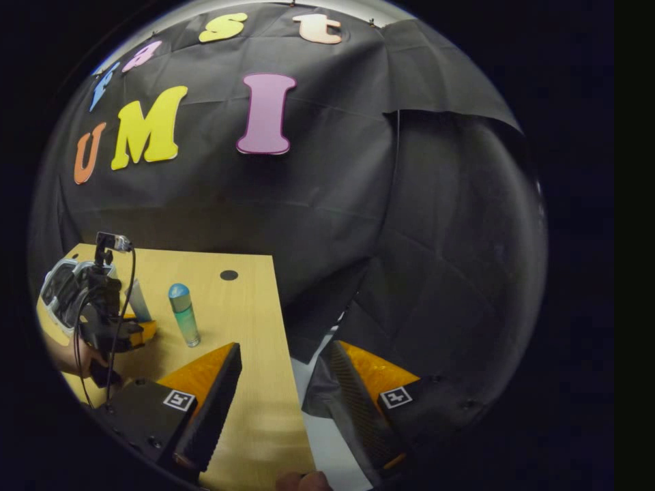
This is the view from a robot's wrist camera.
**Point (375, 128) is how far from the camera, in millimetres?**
740 millimetres

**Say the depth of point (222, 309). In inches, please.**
19.5 inches

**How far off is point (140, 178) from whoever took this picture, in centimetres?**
55.3 centimetres

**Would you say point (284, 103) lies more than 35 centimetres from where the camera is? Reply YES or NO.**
YES

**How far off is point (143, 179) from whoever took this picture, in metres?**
0.560 metres

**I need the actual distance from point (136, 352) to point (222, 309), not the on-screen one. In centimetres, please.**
25.8 centimetres

